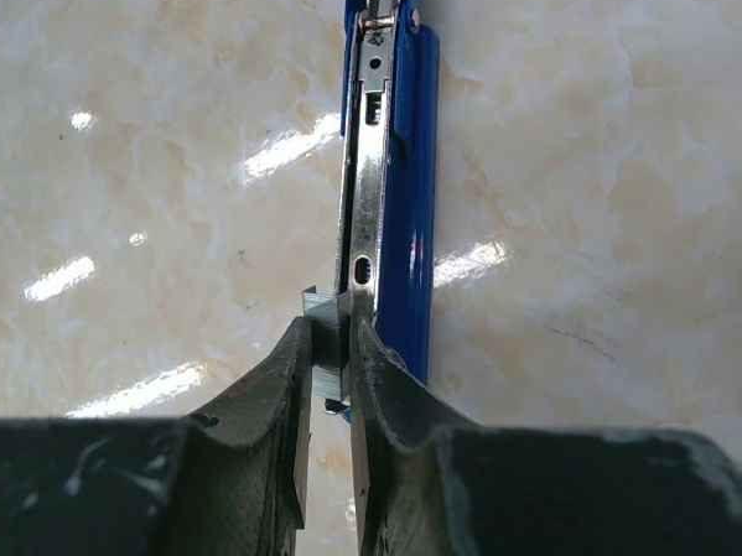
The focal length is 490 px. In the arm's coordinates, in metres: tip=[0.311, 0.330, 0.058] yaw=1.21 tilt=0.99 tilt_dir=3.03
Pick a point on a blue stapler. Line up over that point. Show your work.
Blue stapler: pixel (390, 73)
Spot straight below the gripper: (333, 328)
Offset right in the image ~ 0.015 m
Offset up in the image ~ 0.084 m
Image right, in the arm's axes = (cos(yaw), sin(yaw)) = (cos(1.21), sin(1.21)) = (0.353, 0.936)
Image up, in the arm's axes = (-sin(yaw), cos(yaw)) = (-0.936, 0.353)
Move = offset right * image right + offset up * image up = 0.015 * (0.353, 0.936) + 0.084 * (-0.936, 0.353) = (-0.073, 0.044) m
Goal = tip + move = (0.311, 0.330) + (-0.073, 0.044) = (0.238, 0.374) m
Length of the move = sqrt((-0.073)**2 + 0.044**2) = 0.085 m
Lined up before moving (within 0.02 m)? 0.085 >= 0.02, so no
